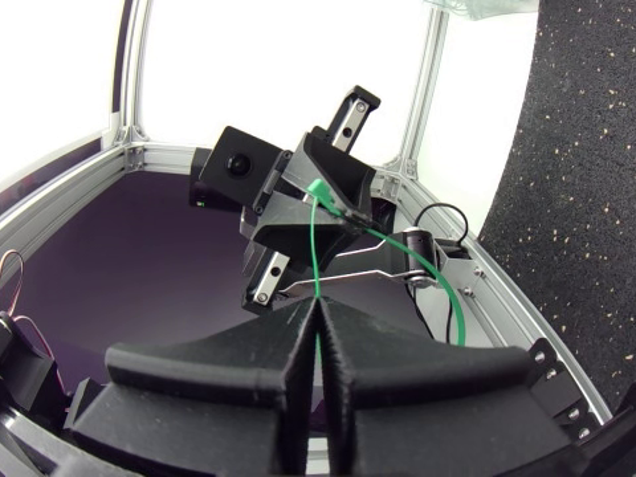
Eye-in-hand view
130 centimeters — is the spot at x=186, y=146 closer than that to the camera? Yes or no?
Yes.
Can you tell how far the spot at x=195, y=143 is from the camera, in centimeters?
71.3 centimeters.
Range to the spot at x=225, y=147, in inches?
7.5 inches.
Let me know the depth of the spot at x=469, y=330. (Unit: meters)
0.470 meters.
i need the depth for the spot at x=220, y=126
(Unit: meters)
0.701 meters.
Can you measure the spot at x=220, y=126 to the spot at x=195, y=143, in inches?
3.3 inches.
